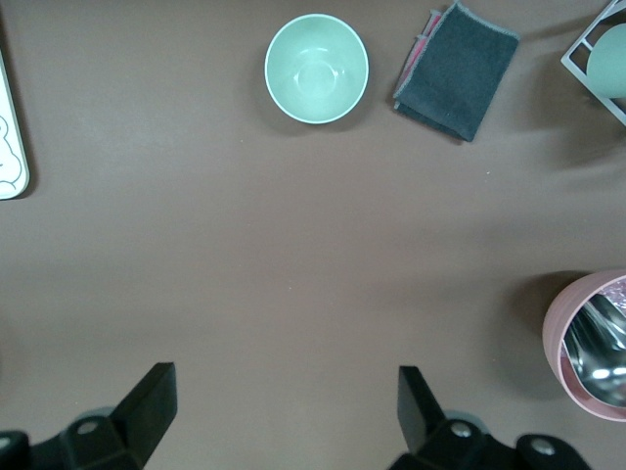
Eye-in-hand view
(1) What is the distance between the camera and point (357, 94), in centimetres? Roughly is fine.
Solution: 45
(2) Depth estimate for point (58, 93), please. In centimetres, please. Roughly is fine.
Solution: 49
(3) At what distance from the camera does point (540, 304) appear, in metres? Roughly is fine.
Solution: 0.54
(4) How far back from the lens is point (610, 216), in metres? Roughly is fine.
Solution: 0.52
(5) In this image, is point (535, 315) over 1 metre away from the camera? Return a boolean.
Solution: False
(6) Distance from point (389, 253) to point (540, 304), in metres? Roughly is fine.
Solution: 0.23
